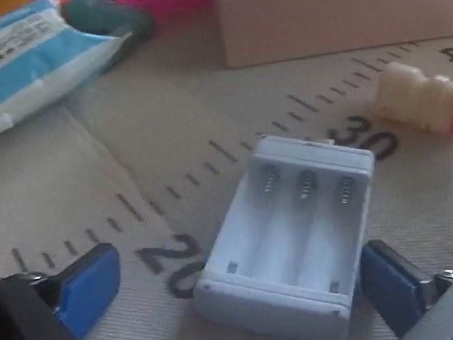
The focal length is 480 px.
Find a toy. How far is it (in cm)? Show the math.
Pixel: (408, 96)
Opposite edges: (415, 125), (430, 77)
Span in pixels = sqrt((430 - 415)^2 + (125 - 77)^2) = 50 px
Real span ≈ 2.2 cm
Distance from the camera = focal length * real span / span in pixels = 480 * 2.2 / 50 = 21.1 cm
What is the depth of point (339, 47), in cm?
26.9
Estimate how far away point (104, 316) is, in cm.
15.4
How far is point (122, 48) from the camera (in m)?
0.29
